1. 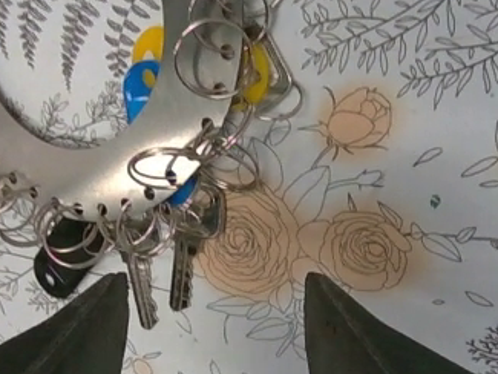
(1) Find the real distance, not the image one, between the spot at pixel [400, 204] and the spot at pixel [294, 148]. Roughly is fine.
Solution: 4cm
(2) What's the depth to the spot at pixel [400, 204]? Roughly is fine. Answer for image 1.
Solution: 17cm
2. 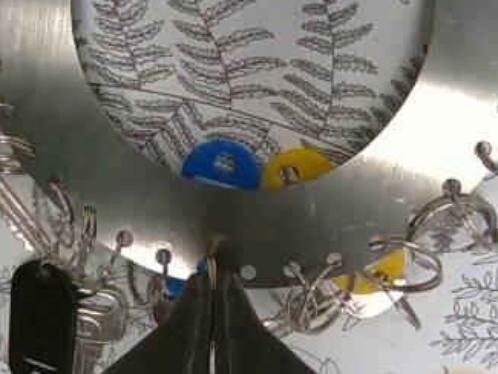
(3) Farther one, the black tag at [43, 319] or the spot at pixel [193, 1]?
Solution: the black tag at [43, 319]
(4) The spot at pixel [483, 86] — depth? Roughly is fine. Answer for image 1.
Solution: 16cm
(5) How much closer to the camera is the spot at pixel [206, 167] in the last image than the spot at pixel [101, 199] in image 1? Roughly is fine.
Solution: 5cm
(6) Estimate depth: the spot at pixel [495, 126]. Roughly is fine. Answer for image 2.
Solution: 15cm
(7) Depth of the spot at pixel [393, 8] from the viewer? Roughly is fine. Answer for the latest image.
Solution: 15cm
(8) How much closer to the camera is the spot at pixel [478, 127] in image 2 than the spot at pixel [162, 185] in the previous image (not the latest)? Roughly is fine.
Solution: 4cm
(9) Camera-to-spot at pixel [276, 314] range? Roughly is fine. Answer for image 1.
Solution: 20cm
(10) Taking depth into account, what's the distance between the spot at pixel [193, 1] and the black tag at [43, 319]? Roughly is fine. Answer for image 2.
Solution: 10cm
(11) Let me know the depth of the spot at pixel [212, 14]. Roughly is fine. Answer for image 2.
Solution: 15cm
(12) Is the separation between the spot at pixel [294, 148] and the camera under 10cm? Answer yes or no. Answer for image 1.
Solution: no
